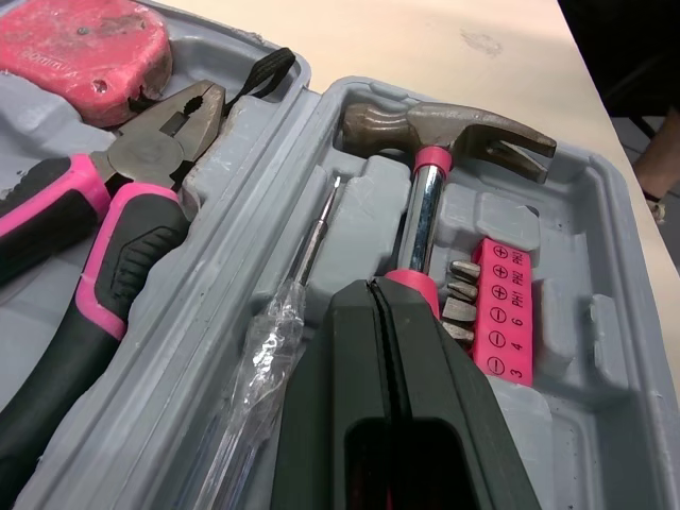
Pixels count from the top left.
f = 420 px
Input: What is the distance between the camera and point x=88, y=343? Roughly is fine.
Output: ~9 centimeters
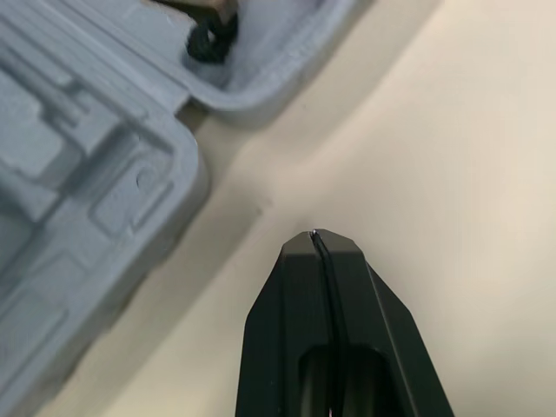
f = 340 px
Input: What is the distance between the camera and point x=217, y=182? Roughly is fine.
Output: ~12 centimeters
